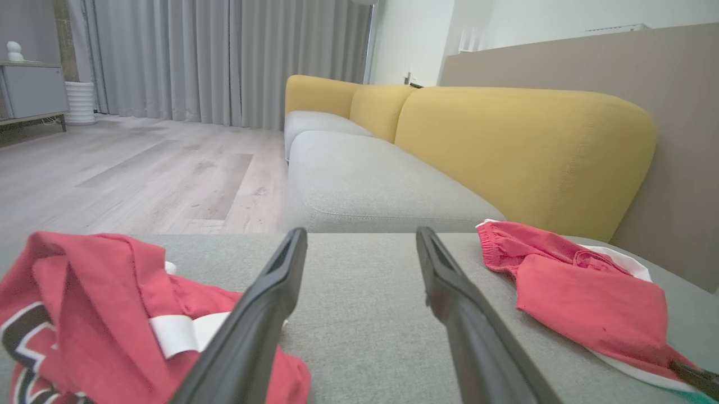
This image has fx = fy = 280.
the surface at x=456, y=248 depth estimate:
0.42 m
the surface at x=210, y=56–the surface at x=456, y=248 distance:
3.49 m
range to the surface at x=199, y=54:
2.83 m
range the surface at x=106, y=34 to the surface at x=364, y=147:
3.27 m
the surface at x=210, y=56 depth (from camera):
2.87 m
